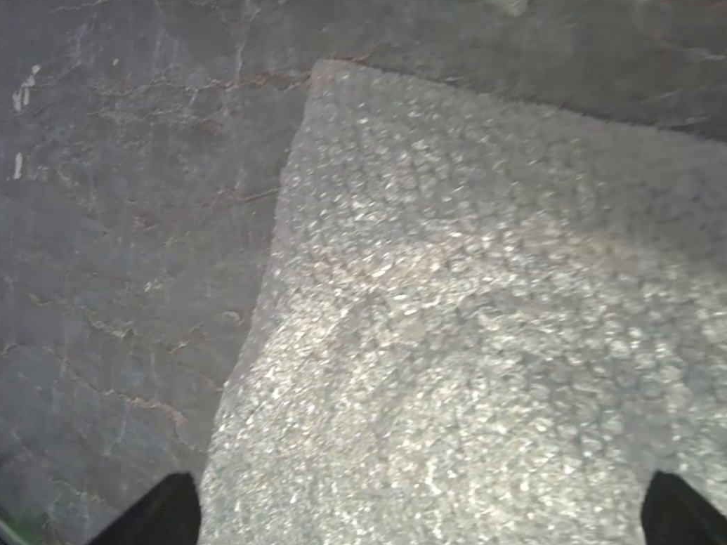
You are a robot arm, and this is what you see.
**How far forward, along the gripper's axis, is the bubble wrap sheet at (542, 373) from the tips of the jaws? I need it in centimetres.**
10.1 centimetres

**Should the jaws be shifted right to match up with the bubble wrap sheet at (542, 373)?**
Yep

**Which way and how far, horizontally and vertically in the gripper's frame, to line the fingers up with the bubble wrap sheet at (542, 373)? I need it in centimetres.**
5.5 centimetres to the right, 5.7 centimetres down

